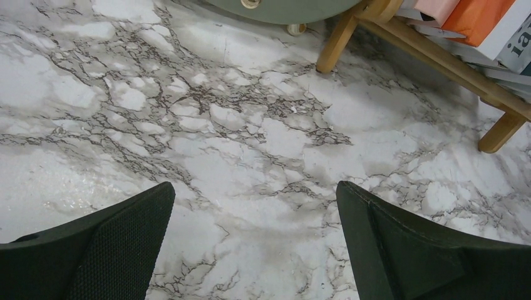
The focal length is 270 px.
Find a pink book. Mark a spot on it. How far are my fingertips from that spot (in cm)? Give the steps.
Where the fingertips would meet: pixel (254, 187), depth: about 14.9 cm
Pink book: pixel (426, 17), depth: about 24.0 cm
Forward = object depth - fingertip depth = 24.0 - 14.9 = 9.1 cm
Right of the fingertips: about 14.9 cm
Down from the fingertips: about -14.0 cm
Total distance = sqrt(forward^2 + right^2 + down^2) = sqrt(9.1^2 + 14.9^2 + (-14.0)^2) = 22.4 cm
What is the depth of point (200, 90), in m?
0.278
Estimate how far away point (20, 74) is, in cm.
21.6
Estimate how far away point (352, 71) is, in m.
0.377
